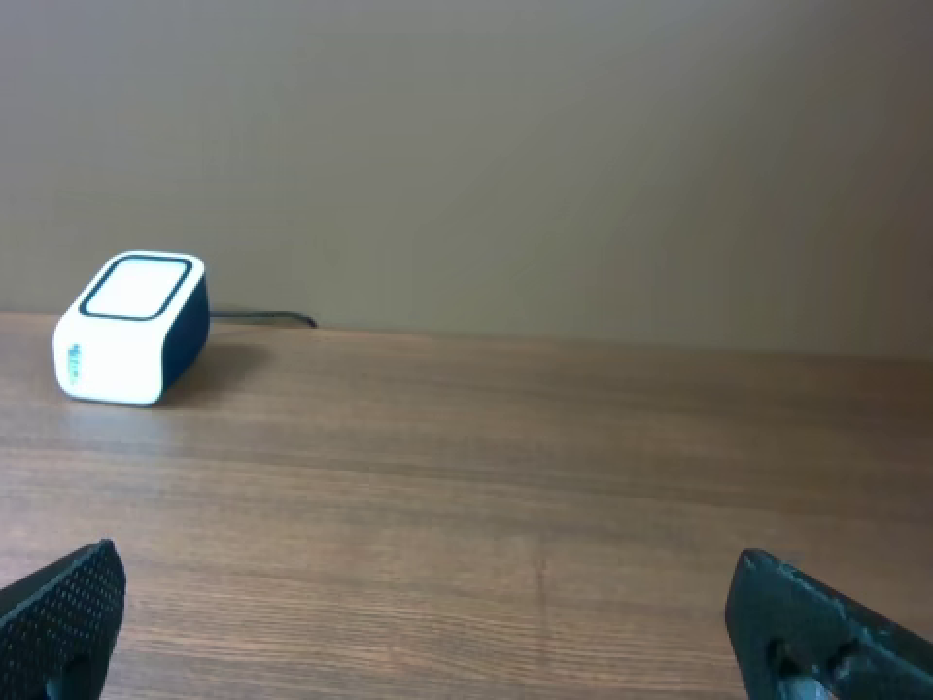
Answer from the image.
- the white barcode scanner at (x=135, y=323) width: 116 millimetres
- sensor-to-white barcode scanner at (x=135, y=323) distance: 479 millimetres
